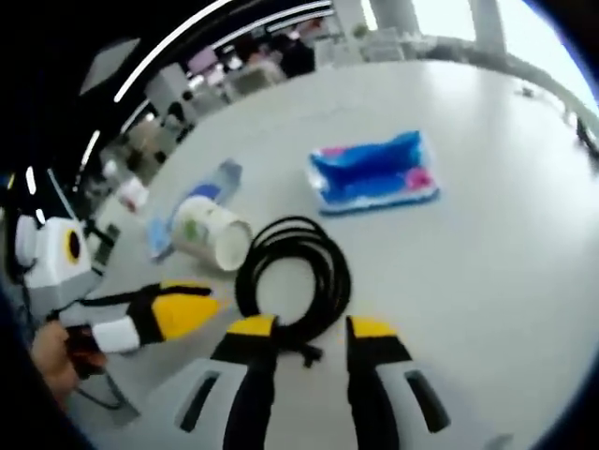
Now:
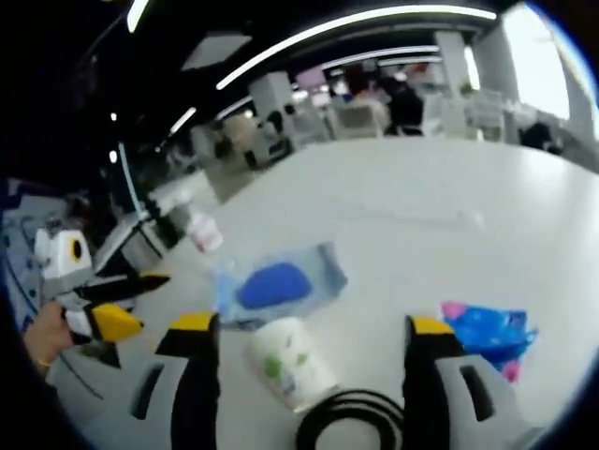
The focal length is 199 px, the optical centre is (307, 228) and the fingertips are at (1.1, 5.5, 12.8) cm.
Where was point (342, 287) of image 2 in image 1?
[240, 175]
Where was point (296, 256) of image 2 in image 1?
[206, 180]
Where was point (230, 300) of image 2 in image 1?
[163, 234]
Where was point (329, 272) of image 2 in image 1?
[230, 172]
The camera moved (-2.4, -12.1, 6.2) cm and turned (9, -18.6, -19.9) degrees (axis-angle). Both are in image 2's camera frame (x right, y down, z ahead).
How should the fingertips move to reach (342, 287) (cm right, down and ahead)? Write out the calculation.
In image 1: (240, 175)
Lens distortion: too large to triangulate
Depth ≈ 23.8 cm
Right of the camera ≈ 4.2 cm
Down from the camera ≈ 7.3 cm
Offset = (right, down, depth) − fingertips = (4.2, 7.3, 23.8) − (1.1, 5.5, 12.8) = (3.1, 1.8, 11.0) cm
Would the fingertips close on that exact spot? no
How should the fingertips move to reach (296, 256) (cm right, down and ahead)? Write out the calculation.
In image 1: (206, 180)
Lens distortion: too large to triangulate
Depth ≈ 32.5 cm
Right of the camera = (x − centre x) × depth ÷ focal length = (296 − 307) × 32.5 ÷ 199 = -1.8 cm
Down from the camera = (y − centre y) × depth ÷ focal length = (256 − 228) × 32.5 ÷ 199 = 4.6 cm
Offset = (right, down, depth) − fingertips = (-1.8, 4.6, 32.5) − (1.1, 5.5, 12.8) = (-2.9, -0.9, 19.7) cm
Would the fingertips close on that exact spot? no
